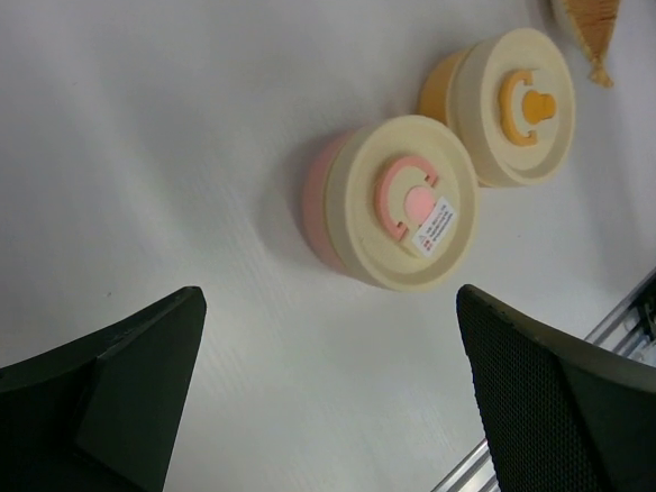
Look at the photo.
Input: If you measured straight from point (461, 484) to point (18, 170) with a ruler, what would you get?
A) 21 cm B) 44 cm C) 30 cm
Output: B
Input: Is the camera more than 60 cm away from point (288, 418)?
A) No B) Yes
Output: A
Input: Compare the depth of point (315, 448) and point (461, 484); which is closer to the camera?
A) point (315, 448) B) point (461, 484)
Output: A
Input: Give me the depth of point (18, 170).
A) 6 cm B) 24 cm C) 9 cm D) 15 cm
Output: B
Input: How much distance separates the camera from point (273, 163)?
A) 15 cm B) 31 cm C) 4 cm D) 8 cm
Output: B
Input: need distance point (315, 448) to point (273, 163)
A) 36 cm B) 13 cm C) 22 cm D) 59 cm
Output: C
